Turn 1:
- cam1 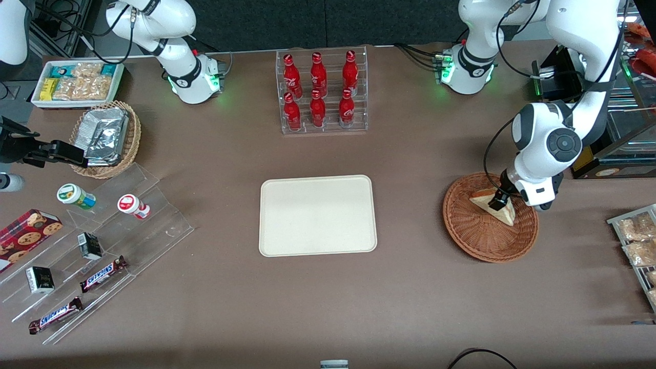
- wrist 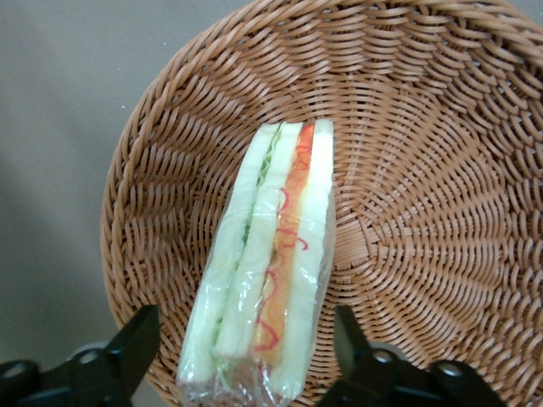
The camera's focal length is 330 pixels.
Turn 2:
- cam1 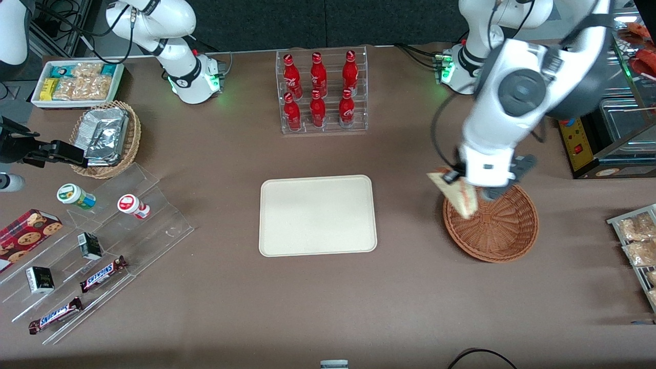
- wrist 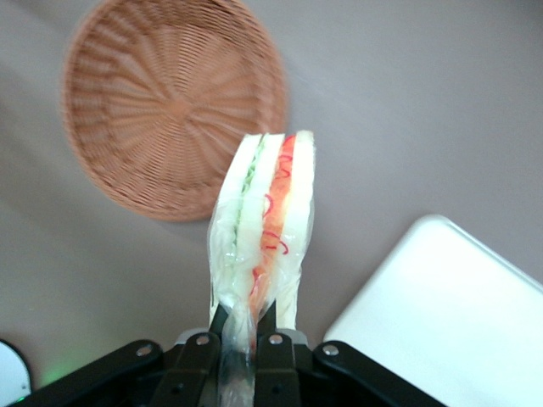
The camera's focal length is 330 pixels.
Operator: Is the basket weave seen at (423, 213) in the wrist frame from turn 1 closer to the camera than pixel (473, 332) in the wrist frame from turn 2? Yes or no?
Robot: Yes.
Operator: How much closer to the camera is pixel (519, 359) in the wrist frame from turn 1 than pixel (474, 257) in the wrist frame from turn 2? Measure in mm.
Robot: 249 millimetres.
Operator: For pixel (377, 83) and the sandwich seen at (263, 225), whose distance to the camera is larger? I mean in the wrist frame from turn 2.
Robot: Pixel (377, 83).
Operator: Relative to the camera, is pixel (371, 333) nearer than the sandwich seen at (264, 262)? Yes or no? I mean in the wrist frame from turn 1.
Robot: No.
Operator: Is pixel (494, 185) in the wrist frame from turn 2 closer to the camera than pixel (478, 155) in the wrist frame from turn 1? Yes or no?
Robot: No.
